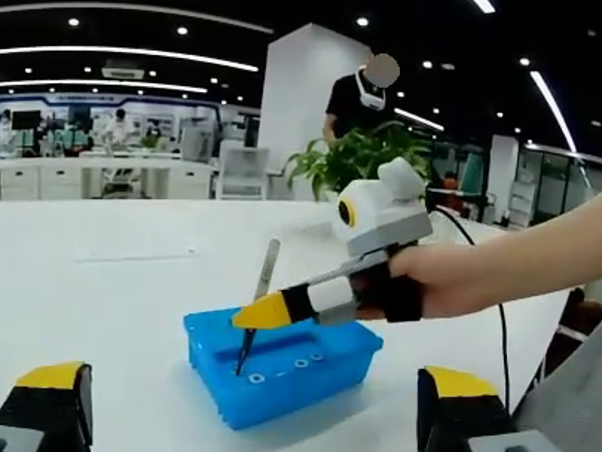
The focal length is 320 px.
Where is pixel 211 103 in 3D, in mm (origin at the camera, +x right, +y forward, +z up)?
(-1515, 5003, 2151)

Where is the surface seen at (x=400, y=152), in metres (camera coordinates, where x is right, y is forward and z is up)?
(0.261, 0.768, 0.187)

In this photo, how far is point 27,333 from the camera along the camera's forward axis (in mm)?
238

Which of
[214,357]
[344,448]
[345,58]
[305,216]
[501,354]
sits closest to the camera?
[344,448]

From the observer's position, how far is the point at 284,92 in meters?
3.494

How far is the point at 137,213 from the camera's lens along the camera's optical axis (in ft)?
2.770

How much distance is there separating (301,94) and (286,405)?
11.092ft

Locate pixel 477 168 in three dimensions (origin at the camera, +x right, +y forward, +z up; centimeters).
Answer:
(104.3, 160.0, 32.0)

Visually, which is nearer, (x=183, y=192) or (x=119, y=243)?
(x=119, y=243)

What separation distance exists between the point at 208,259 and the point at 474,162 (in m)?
1.617

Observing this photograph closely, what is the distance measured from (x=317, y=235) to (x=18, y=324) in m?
0.753

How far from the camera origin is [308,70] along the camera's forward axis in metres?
3.107

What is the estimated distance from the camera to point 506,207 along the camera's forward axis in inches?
194.84

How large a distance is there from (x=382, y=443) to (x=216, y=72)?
18.284ft

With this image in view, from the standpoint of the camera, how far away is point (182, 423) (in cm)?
20.9

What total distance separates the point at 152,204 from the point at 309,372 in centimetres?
93.7

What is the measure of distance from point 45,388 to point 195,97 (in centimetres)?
566.2

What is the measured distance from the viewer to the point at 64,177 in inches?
78.93

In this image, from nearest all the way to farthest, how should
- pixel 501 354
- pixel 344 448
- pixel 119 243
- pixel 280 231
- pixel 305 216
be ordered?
1. pixel 344 448
2. pixel 501 354
3. pixel 119 243
4. pixel 280 231
5. pixel 305 216

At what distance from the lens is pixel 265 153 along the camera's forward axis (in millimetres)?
3092

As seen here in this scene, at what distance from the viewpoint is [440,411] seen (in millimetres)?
74

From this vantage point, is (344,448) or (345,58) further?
(345,58)
